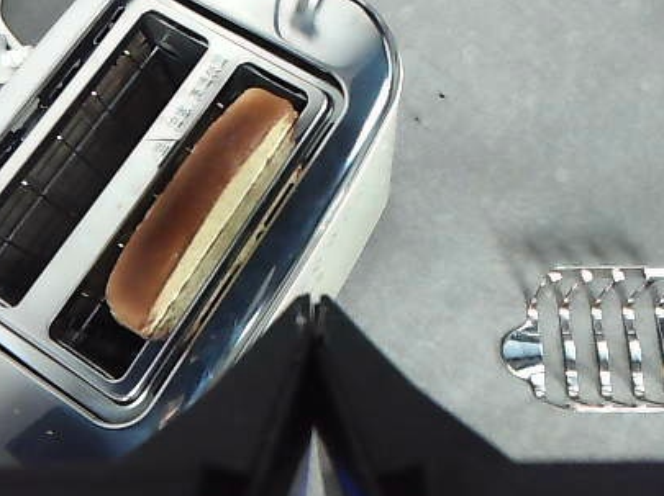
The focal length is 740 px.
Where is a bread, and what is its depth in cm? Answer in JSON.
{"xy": [189, 229], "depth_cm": 27.6}
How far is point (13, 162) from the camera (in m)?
0.324
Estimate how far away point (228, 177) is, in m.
0.284
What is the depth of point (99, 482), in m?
0.056
